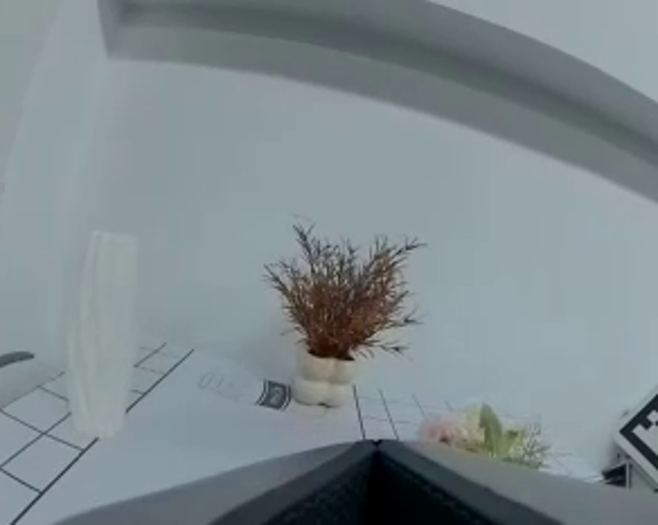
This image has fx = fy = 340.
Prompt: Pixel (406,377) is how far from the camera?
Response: roughly 72.0 centimetres

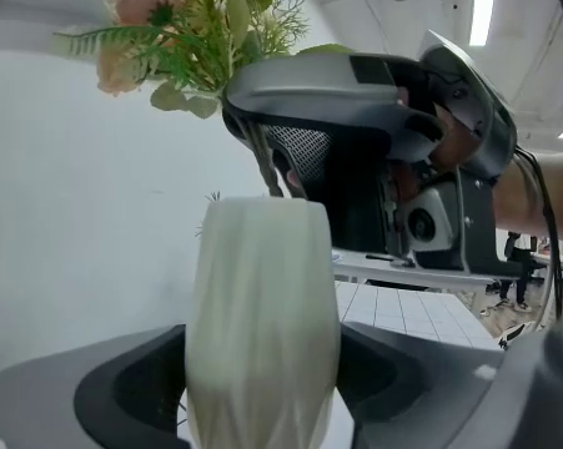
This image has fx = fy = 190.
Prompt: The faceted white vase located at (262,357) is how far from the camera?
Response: roughly 5.4 centimetres

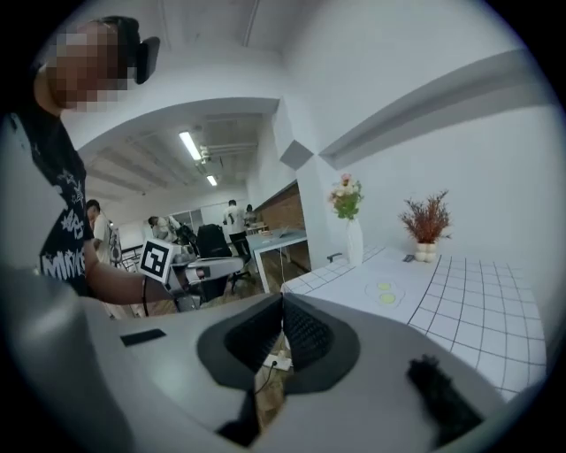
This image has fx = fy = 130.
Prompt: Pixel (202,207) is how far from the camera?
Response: roughly 493.9 centimetres

